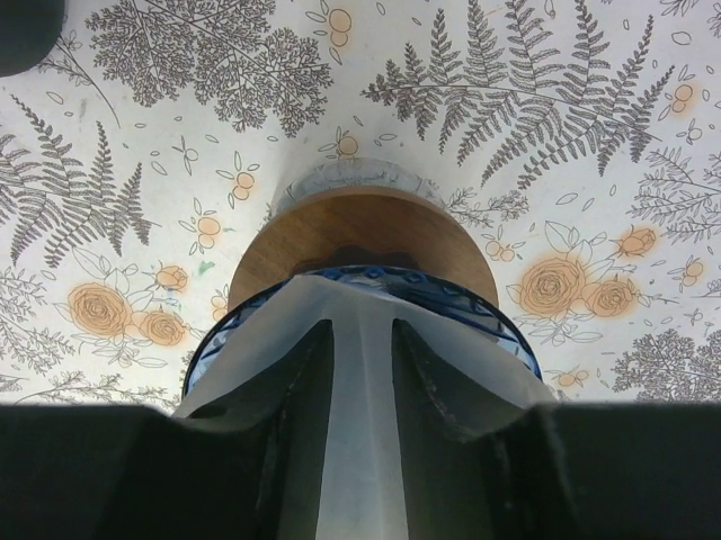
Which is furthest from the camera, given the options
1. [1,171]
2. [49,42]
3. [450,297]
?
[1,171]

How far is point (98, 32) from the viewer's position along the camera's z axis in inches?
8.48

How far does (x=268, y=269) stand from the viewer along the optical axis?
6.01 inches

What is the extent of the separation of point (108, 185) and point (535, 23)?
243mm

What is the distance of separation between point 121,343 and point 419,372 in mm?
268

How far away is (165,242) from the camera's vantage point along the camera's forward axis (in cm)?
26.4

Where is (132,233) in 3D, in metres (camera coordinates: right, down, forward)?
(-0.139, -0.025, 0.261)

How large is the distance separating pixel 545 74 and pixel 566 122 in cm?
2.8

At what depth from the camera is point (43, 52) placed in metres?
0.214

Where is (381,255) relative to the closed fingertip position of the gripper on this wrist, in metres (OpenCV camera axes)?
(0.007, -0.026, 0.001)

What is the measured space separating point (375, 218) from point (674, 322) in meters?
0.254

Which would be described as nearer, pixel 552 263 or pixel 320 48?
pixel 320 48

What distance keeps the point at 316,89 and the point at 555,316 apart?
0.667 feet

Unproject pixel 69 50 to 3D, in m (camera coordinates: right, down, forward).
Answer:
(-0.148, -0.113, 0.219)

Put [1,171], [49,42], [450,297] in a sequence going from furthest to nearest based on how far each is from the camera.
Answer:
1. [1,171]
2. [49,42]
3. [450,297]

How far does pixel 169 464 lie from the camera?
36mm

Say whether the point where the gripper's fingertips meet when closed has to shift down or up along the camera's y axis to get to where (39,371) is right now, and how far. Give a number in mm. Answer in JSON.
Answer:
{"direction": "down", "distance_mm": 49}

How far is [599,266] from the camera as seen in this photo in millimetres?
272

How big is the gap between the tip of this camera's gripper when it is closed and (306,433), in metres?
0.065

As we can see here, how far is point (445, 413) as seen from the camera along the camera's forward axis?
0.072 meters

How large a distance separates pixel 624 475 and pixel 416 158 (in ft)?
0.745

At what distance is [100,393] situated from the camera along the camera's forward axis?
1.028 ft

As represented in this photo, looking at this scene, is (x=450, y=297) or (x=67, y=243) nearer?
(x=450, y=297)

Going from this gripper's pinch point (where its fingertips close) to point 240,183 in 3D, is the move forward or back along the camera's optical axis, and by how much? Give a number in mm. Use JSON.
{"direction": "forward", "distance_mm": 99}

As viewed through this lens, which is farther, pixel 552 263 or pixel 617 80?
pixel 552 263

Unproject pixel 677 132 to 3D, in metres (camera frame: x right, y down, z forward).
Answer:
(0.170, -0.078, 0.237)

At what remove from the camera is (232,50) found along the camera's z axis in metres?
0.219
